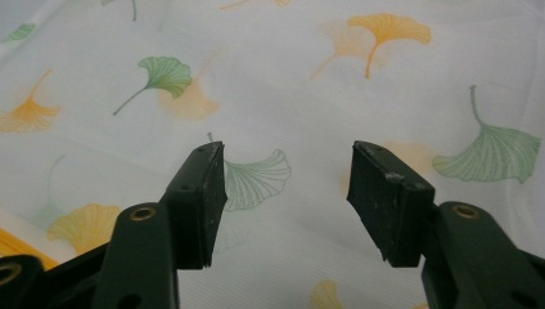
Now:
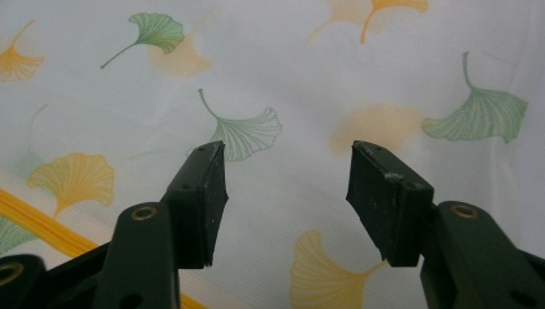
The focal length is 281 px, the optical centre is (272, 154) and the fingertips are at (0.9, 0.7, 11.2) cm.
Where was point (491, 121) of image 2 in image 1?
[504, 162]
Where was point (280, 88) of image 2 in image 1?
[288, 128]
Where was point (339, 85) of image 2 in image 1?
[347, 123]
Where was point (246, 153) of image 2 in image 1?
[257, 200]
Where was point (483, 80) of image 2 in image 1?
[493, 115]
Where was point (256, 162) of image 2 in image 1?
[267, 209]
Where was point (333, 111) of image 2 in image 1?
[341, 151]
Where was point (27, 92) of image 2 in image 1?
[46, 142]
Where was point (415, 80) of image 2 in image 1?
[423, 116]
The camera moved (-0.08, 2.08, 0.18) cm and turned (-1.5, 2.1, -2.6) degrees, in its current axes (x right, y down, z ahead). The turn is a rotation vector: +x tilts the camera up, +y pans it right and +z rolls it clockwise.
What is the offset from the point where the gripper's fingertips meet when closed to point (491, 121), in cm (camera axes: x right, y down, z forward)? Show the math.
Same point in image 1: (504, 162)
Lens distortion: small
Without the rotation = (504, 162) rotated by (1.5, -2.1, 2.6) degrees = (487, 164)
Shift in y = 164 - 121 = 43 px
Pixels from centre = 164 - 154 = 10 px
Depth = (focal length * move down - pixels from centre * move ahead) / shift = (281 * 2.08 - 10 * 0.18) / 43 = (584.48 - 1.8) / 43 = 582.68 / 43 = 13.6 cm
Right of the camera: about 10.8 cm
Down from the camera: about -1.6 cm
Offset = (right, down, depth) - fingertips = (10.8, -1.6, 13.6) - (0.9, 0.7, 11.2) = (9.9, -2.3, 2.4) cm
Would closing now pinch that exact spot? no
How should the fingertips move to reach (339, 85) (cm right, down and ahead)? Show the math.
Same point in image 1: (347, 123)
Lens distortion: small
Without the rotation = (347, 123) rotated by (1.5, -2.1, 2.6) degrees = (338, 119)
Shift in y = 119 - 85 = 34 px
Pixels from centre = 119 - 154 = -35 px
Depth = (focal length * move down - pixels from centre * move ahead) / shift = (281 * 2.08 - (-35) * 0.18) / 34 = (584.48 - (-6.3)) / 34 = 590.78 / 34 = 17.4 cm
Right of the camera = (x - centre x) * depth / focal length = (339 - 272) * 17.4 / 281 = 4.1 cm
Down from the camera = (y - centre y) * depth / focal length = (85 - 154) * 17.4 / 281 = -4.3 cm
Offset = (right, down, depth) - fingertips = (4.1, -4.3, 17.4) - (0.9, 0.7, 11.2) = (3.2, -5.0, 6.2) cm
Would closing now pinch that exact spot? no
